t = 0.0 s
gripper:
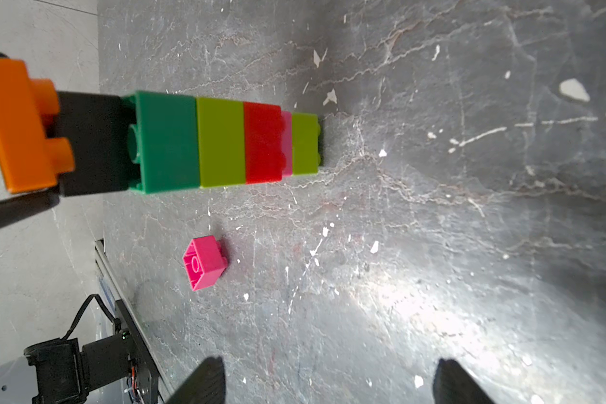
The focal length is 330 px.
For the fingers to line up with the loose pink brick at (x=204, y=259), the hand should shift 110 mm to the left.
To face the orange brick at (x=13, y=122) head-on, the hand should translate 88 mm to the left and 63 mm up.
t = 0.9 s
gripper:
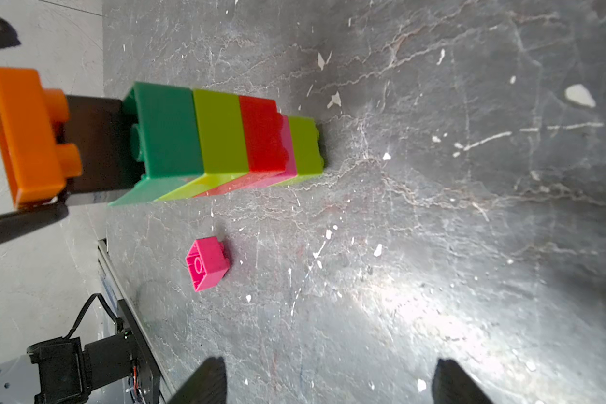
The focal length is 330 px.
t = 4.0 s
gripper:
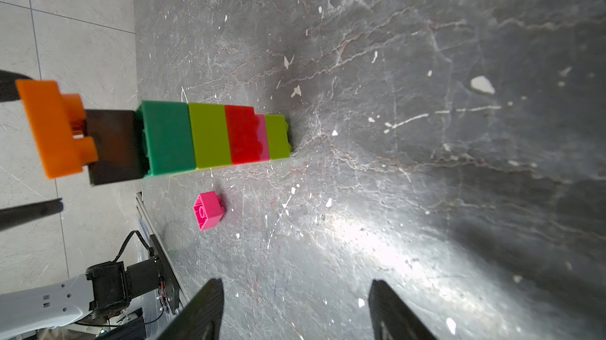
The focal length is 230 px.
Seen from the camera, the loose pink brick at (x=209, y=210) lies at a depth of 266 mm.
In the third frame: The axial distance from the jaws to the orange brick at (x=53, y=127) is 14 mm.
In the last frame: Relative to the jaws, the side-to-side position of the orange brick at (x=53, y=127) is 88 mm to the left.
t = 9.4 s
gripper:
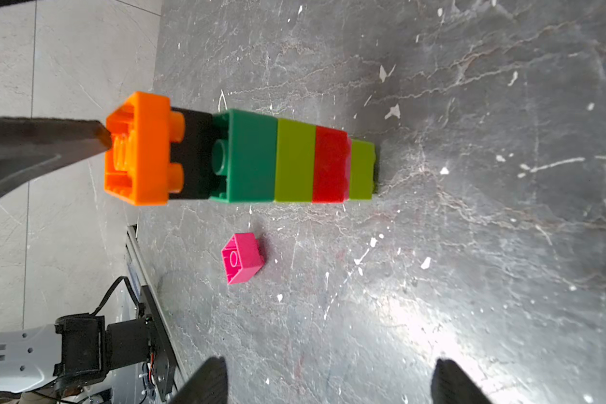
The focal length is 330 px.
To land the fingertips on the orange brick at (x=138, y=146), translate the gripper 60 mm to the left, 54 mm up and 30 mm forward.
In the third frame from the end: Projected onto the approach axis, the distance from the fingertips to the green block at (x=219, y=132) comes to 64 mm.
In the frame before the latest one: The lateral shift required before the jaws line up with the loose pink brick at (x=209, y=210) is 107 mm to the left.
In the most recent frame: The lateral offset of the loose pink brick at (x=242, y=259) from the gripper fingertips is 80 mm to the left.
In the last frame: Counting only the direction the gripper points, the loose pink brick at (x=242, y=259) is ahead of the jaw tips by 157 mm.
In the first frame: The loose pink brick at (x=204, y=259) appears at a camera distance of 270 mm.
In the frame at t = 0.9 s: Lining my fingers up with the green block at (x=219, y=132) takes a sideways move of 48 mm to the left.
